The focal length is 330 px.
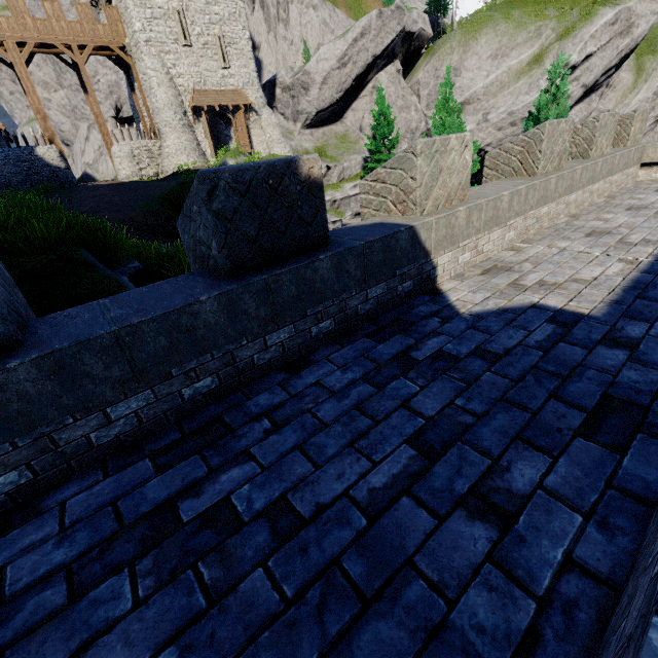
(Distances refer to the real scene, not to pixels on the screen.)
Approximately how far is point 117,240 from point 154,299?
7.24m

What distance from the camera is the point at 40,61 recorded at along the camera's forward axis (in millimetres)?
50969

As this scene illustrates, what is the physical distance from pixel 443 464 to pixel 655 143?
13.6m

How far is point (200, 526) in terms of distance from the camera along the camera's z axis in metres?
2.19

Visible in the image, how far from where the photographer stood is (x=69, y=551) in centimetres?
212

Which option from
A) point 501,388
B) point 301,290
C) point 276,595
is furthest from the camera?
point 301,290

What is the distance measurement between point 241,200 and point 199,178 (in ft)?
1.31

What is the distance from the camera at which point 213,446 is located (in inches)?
109

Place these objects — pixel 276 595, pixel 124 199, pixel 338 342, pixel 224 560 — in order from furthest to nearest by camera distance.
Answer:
pixel 124 199 → pixel 338 342 → pixel 224 560 → pixel 276 595

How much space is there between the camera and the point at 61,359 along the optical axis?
2.38 m

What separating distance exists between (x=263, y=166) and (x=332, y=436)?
8.44ft

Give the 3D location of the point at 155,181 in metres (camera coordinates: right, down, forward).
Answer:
(-13.22, -11.26, 25.11)

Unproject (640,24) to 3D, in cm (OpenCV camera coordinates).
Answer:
(3282, -3217, 3472)

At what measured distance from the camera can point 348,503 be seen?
2.19 m

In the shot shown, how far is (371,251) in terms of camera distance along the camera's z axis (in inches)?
159

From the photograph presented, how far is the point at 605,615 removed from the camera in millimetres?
1562

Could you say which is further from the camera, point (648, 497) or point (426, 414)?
point (426, 414)

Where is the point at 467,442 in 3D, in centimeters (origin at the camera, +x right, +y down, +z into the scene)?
(106, 87, 253)

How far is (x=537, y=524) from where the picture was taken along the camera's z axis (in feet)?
6.33

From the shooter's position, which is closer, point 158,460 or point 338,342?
point 158,460

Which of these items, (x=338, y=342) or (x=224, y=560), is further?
(x=338, y=342)

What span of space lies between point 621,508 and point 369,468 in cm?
152

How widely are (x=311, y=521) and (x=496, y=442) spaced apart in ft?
4.79
